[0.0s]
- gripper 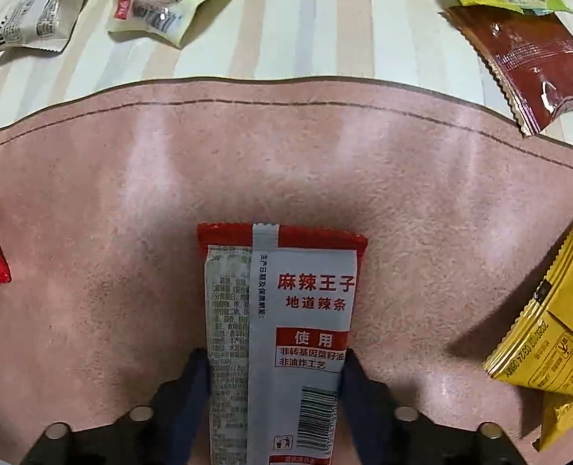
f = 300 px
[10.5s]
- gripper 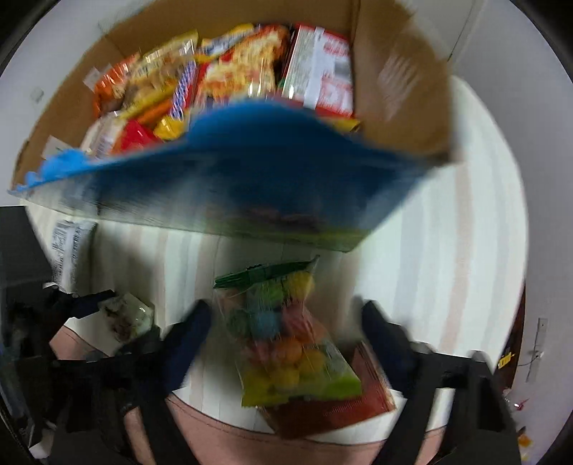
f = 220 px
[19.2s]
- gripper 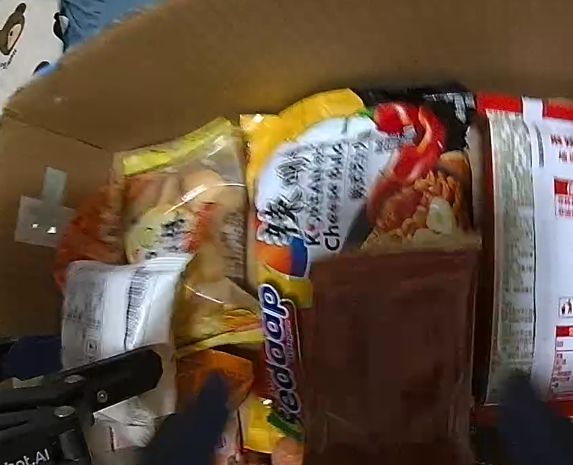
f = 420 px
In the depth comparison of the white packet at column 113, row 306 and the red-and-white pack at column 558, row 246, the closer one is the red-and-white pack.
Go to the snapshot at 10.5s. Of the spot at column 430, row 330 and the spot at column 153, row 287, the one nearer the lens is the spot at column 430, row 330.
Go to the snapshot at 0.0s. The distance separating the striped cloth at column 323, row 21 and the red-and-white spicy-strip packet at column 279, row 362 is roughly one hundred forty-seven millimetres.
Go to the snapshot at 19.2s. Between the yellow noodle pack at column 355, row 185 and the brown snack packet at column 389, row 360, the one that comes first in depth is the brown snack packet.
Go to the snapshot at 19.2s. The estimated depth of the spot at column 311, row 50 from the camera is one hundred eighty-nine millimetres.
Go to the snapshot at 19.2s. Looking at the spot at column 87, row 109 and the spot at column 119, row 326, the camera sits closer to the spot at column 119, row 326.
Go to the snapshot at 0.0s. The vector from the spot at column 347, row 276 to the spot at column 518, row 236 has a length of eighty-two millimetres.
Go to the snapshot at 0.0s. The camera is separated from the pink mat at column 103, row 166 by one hundred twenty-one millimetres.
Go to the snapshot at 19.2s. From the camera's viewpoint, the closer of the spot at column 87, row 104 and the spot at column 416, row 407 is the spot at column 416, row 407.
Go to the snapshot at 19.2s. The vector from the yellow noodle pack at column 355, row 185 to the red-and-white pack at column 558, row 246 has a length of one hundred two millimetres.
